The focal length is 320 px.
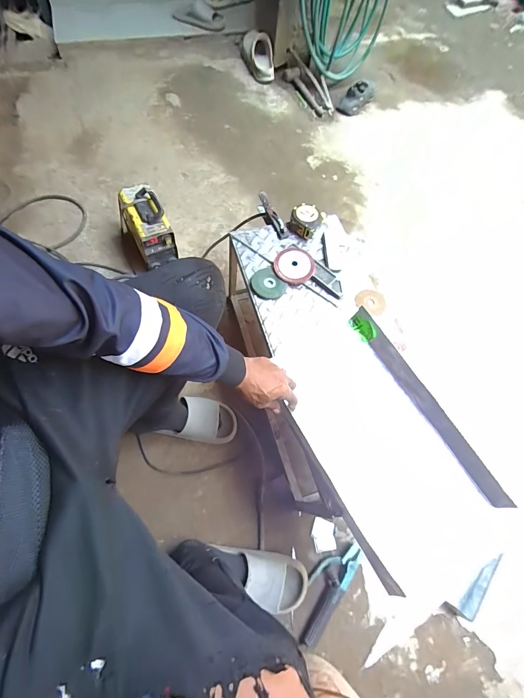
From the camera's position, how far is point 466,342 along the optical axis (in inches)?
52.07

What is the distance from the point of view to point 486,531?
836mm

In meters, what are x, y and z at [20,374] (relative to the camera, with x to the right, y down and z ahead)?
(-0.291, 0.030, 0.381)

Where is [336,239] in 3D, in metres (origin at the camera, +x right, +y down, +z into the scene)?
(0.195, -0.293, 0.858)

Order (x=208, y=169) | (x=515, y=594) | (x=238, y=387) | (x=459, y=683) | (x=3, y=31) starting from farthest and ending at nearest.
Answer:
(x=3, y=31)
(x=208, y=169)
(x=515, y=594)
(x=459, y=683)
(x=238, y=387)

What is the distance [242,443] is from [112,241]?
0.854 meters

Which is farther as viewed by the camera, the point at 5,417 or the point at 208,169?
the point at 208,169

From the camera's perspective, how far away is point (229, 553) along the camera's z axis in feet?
2.516

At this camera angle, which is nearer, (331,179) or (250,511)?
(250,511)

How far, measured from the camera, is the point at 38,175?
46.04 inches

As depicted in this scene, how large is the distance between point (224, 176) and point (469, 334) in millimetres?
1178

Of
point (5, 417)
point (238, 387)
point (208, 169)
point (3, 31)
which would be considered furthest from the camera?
point (3, 31)

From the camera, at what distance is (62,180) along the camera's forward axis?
1159 millimetres

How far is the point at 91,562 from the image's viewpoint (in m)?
0.328

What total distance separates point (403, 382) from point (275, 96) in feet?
4.993

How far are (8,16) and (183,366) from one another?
7.104 feet

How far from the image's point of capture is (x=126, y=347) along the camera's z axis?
0.350 metres

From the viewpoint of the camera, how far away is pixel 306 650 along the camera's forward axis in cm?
72.6

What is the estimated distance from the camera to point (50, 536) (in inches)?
13.21

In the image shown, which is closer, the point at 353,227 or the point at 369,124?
the point at 353,227

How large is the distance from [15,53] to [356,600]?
2718 mm

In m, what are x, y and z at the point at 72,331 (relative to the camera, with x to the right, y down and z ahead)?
(-0.181, -0.017, 0.304)

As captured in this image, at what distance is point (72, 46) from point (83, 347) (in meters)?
1.848
